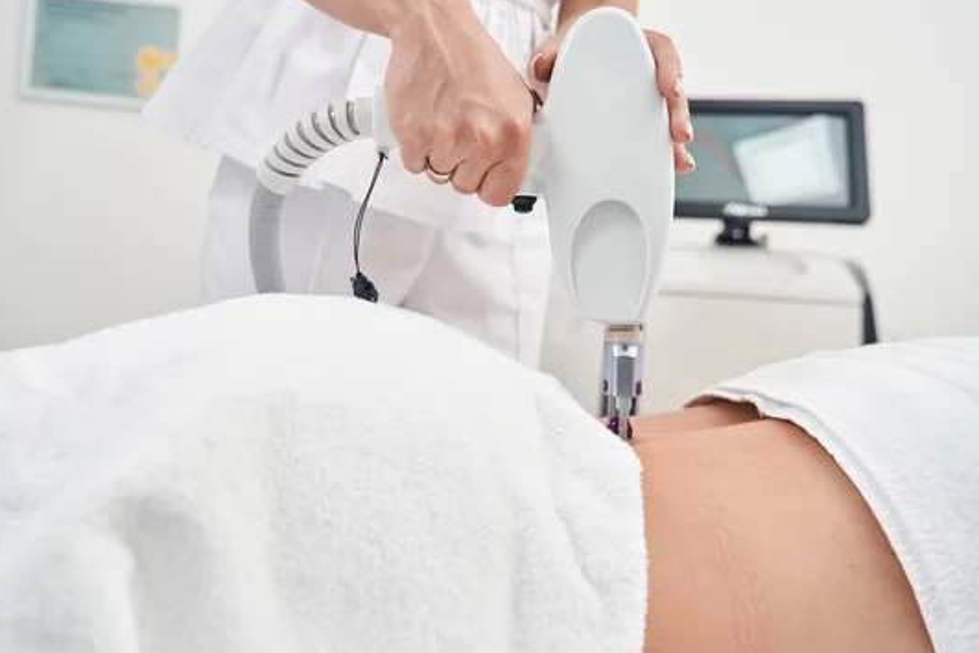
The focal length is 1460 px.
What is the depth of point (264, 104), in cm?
126.0
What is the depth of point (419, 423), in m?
0.799
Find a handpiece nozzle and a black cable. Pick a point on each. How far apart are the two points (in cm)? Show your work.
Handpiece nozzle: at (622, 375), depth ≈ 99.4 cm
Black cable: at (356, 242), depth ≈ 114.4 cm
Gap across the image ≈ 21.1 cm
Depth gap = 114.4 - 99.4 = 15.0 cm
Total distance = sqrt(gap across the image^2 + depth gap^2) = sqrt(21.1^2 + 15.0^2) = 25.9 cm
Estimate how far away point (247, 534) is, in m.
0.751
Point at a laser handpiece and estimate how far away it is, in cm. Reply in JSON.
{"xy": [563, 170], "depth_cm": 98.0}
